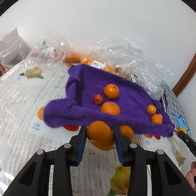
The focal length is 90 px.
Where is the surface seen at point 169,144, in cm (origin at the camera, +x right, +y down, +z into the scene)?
(23.0, 14.7, 20.4)

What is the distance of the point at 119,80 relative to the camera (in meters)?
0.342

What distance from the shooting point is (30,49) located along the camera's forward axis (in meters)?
0.386

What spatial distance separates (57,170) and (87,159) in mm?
89

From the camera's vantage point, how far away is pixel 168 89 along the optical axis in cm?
43.9

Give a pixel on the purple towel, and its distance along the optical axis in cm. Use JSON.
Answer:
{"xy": [131, 100], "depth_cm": 29.9}

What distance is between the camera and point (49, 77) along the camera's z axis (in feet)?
0.783

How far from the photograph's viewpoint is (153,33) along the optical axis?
34.7 cm

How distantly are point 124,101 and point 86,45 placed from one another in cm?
33.9

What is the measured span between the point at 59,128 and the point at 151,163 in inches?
5.62

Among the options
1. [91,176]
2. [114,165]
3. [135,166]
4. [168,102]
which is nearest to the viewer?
[135,166]

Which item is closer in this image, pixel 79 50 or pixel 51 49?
pixel 51 49

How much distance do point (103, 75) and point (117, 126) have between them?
0.798 feet

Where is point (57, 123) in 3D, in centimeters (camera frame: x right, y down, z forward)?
(-6.7, 4.1, 13.7)

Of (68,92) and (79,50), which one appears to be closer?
(68,92)

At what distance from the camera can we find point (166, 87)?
0.435 metres

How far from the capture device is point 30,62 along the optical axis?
20.9 cm

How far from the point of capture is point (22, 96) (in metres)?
0.154
